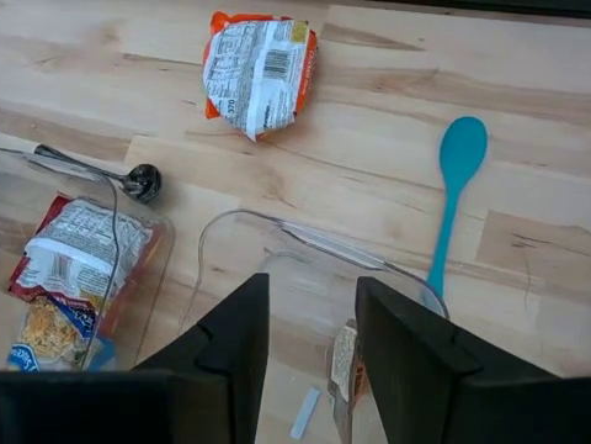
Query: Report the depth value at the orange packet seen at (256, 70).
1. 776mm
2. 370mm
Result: 2
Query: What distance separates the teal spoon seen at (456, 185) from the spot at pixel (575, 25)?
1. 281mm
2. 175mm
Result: 2
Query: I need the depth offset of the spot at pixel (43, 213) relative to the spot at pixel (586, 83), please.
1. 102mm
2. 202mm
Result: 1
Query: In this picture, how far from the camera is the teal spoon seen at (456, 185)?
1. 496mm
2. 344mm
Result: 2
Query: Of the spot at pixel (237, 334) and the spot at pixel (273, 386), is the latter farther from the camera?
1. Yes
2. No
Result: 1
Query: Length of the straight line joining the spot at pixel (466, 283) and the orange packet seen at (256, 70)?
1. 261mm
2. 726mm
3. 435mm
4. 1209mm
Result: 1
